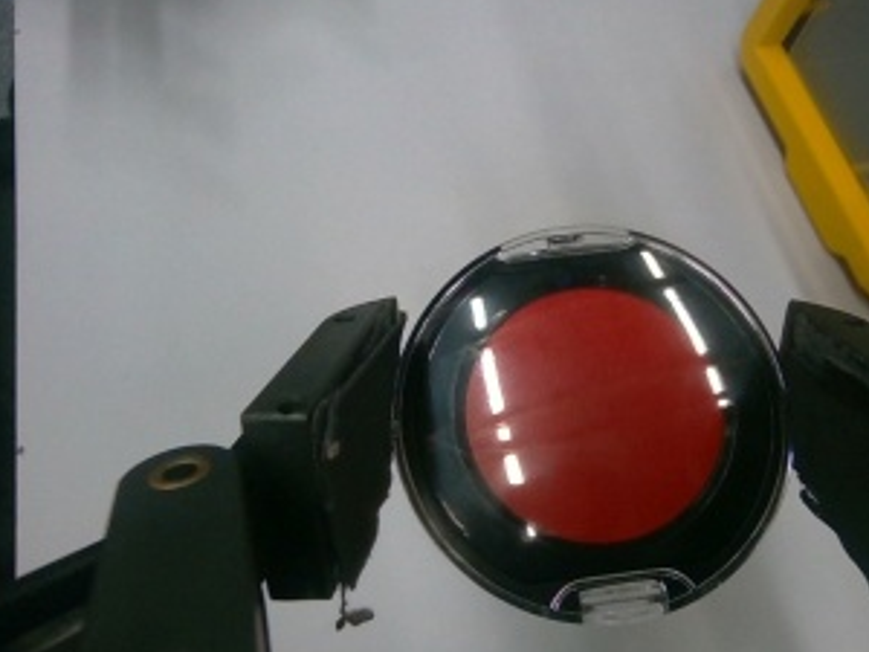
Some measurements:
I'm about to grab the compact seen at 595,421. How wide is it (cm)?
~5.1 centimeters.
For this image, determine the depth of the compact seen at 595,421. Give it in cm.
~8.2 centimeters.
